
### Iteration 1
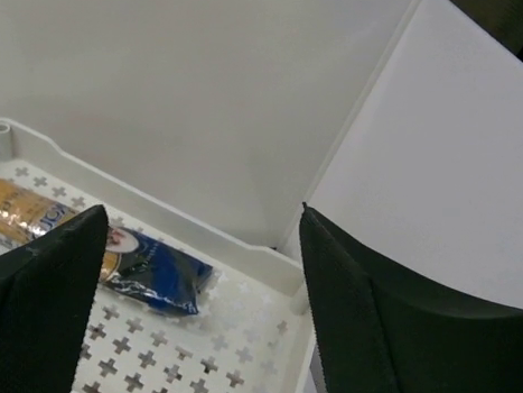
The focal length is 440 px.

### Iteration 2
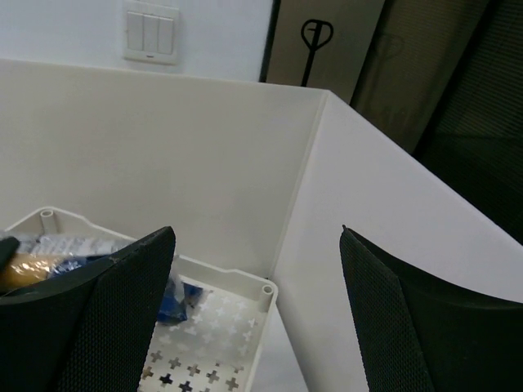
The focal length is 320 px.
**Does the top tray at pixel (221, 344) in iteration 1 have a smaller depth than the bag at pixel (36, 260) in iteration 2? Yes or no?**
No

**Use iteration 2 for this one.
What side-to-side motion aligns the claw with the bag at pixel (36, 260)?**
Left by 18.5 cm

